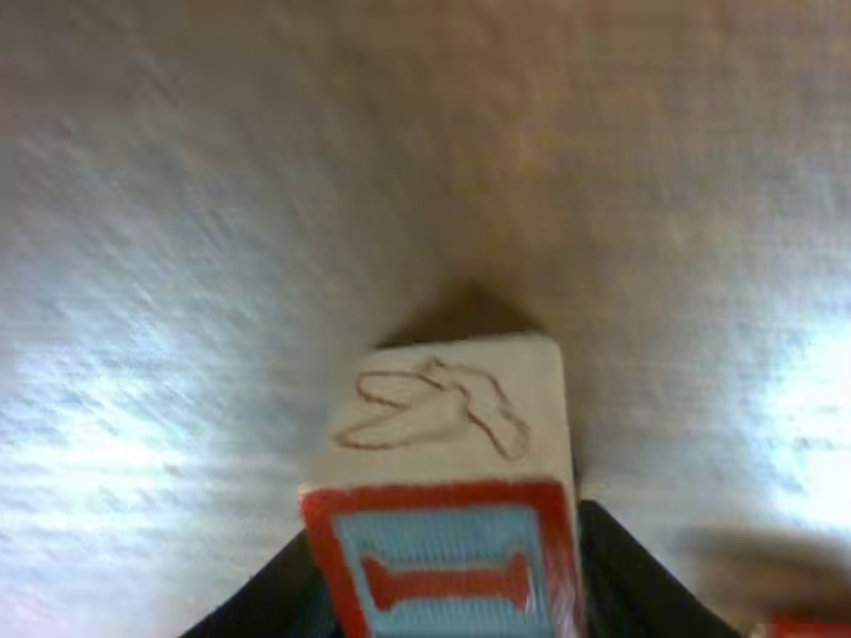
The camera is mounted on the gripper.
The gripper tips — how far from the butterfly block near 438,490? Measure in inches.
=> 1.5 in
